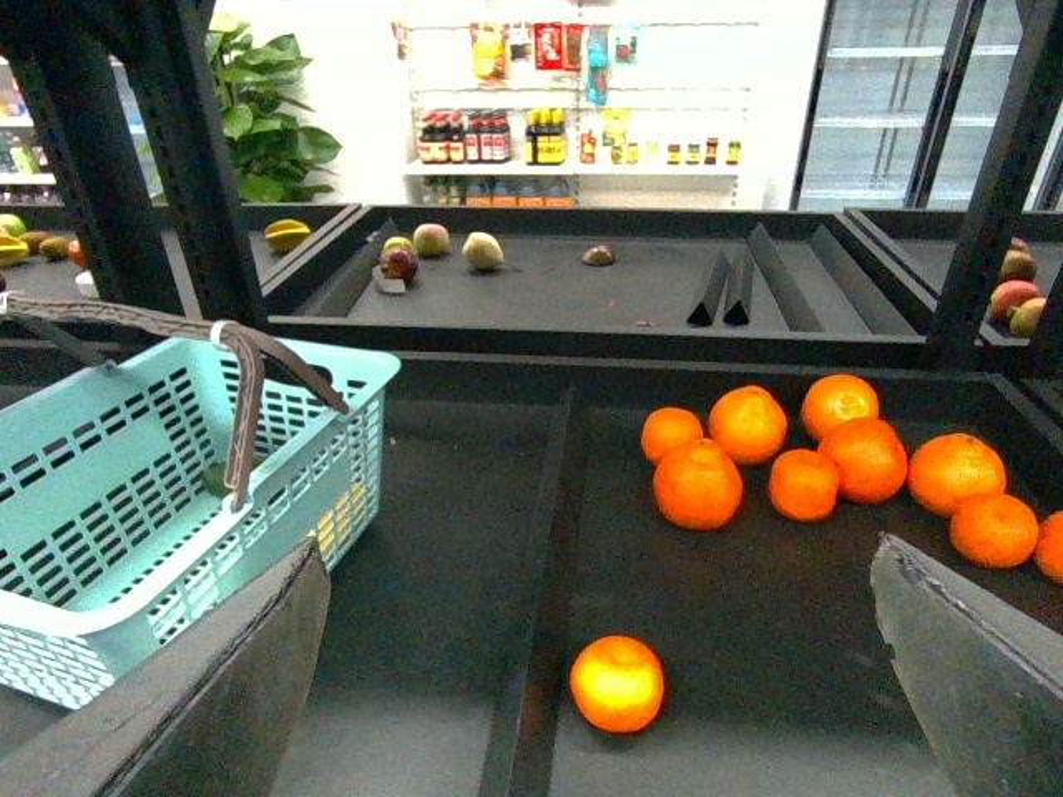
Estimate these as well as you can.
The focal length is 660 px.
Query: Can you measure the basket seen at column 100, row 500 to the lone orange seen at column 615, row 681?
Result: 53.0 centimetres.
Query: Planning a pinch grasp: is the lone orange narrower than the 20 centimetres finger gap? Return a boolean.
Result: True
Query: Depth estimate for the lone orange, please.
Result: 51.0 centimetres.
